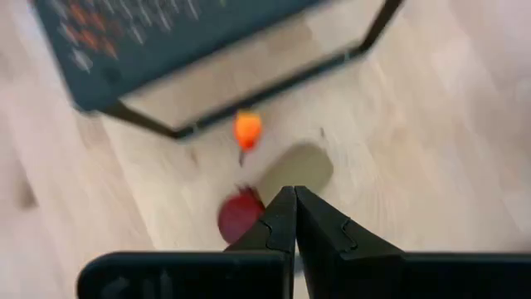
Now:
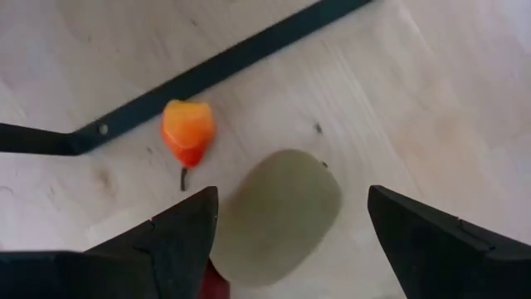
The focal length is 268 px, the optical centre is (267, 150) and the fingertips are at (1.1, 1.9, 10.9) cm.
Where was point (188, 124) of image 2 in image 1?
[248, 124]
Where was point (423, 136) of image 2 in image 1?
[385, 141]
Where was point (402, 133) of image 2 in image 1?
[373, 139]
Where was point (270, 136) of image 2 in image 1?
[293, 134]
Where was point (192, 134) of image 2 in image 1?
[250, 130]
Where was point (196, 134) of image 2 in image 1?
[252, 130]
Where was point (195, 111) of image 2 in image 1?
[252, 117]
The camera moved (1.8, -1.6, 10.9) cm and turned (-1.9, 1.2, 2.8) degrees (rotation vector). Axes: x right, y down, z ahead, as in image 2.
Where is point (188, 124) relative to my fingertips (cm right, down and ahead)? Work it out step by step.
In image 1: (248, 124)
Lens distortion: small
With the camera's turn undone = (248, 124) rotated by (1.9, -1.2, -2.8) degrees = (241, 116)
Parallax in x = 241 - 188 = 53 px
Pixels from centre = 241 - 267 = -26 px
Depth = (focal length * move right - pixels from centre * move ahead) / parallax = (268 * 1.8 - (-26) * 10.9) / 53 = (482.4 - (-283.4)) / 53 = 765.8 / 53 = 14.4 cm
Right of the camera = (x - centre x) * depth / focal length = (188 - 267) * 14.4 / 268 = -4.2 cm
Down from the camera = (y - centre y) * depth / focal length = (124 - 150) * 14.4 / 268 = -1.4 cm
Offset = (right, down, depth) - fingertips = (-4.2, -1.4, 14.4) - (1.1, 1.9, 10.9) = (-5.3, -3.3, 3.5) cm
Between the fingers? no
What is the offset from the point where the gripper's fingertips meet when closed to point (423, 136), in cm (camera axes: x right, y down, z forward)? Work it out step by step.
In image 1: (385, 141)
Lens distortion: small
With the camera's turn undone = (385, 141) rotated by (1.9, -1.2, -2.8) degrees = (378, 127)
Parallax in x = 378 - 423 = -45 px
Pixels from centre = 378 - 267 = 111 px
Depth = (focal length * move right - pixels from centre * move ahead) / parallax = (268 * 1.8 - 111 * 10.9) / (-45) = (482.4 - 1209.9) / (-45) = -727.5 / (-45) = 16.2 cm
Right of the camera ≈ 9.6 cm
Down from the camera ≈ -0.9 cm
Offset = (right, down, depth) - fingertips = (9.6, -0.9, 16.2) - (1.1, 1.9, 10.9) = (8.5, -2.8, 5.3) cm
Between the fingers? no
